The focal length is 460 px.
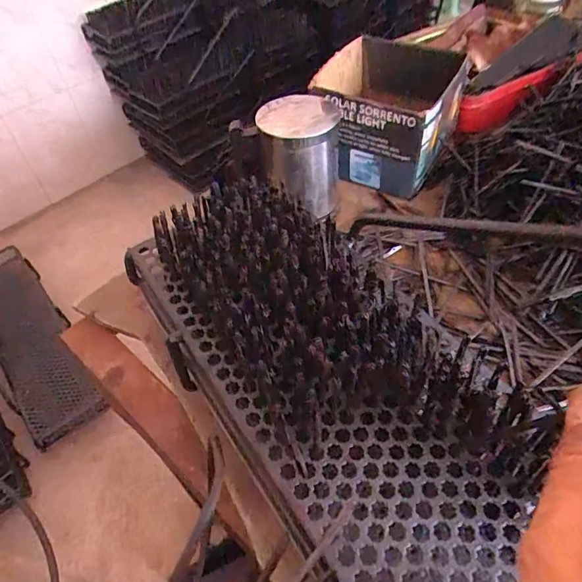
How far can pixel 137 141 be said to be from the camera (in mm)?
1510

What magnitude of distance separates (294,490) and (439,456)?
78mm

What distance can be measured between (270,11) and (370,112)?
1.154 meters

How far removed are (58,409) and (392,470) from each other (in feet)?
3.563

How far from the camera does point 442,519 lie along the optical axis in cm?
22.3

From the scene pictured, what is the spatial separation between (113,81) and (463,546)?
1.481m

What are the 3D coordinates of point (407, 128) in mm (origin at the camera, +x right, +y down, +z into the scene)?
(115, -161, 456)

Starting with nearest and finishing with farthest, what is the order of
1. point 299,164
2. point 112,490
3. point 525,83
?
1. point 299,164
2. point 525,83
3. point 112,490

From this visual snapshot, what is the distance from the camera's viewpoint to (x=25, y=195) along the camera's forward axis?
1.401m

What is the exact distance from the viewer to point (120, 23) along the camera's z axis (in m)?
1.155

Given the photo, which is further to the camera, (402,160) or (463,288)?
(402,160)

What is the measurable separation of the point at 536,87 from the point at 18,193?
4.546 ft

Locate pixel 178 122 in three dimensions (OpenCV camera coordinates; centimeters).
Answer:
(-33.4, -50.0, 137.1)

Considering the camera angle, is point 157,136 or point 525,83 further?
point 157,136

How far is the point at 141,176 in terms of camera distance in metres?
1.543

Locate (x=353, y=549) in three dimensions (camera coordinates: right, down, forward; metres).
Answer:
(0.029, 0.120, 0.215)

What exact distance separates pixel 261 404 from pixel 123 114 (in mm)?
1424

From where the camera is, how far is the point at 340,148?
1.658 feet

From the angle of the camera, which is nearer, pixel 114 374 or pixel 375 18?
pixel 114 374

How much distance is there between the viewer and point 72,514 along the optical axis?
83.6 cm

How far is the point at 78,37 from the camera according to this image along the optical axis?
1.215 metres

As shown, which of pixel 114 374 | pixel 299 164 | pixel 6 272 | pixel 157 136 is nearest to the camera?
pixel 114 374

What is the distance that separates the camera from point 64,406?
112.1 centimetres
